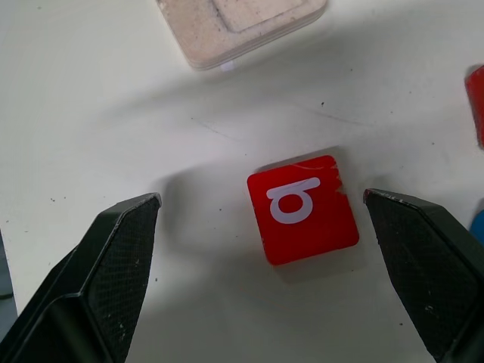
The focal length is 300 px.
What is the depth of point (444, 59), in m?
0.12
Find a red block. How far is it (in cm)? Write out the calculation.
Position in the image: (299, 200)
Edge pixels: (257, 221), (347, 198)
Size in the image = √((347 - 257)² + (221 - 198)²) = 93 px
Real size ≈ 3.2 cm
Depth = focal length · real size / size in the image = 300 · 3.2 / 93 = 10.3 cm
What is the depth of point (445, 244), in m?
0.06
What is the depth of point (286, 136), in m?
0.12
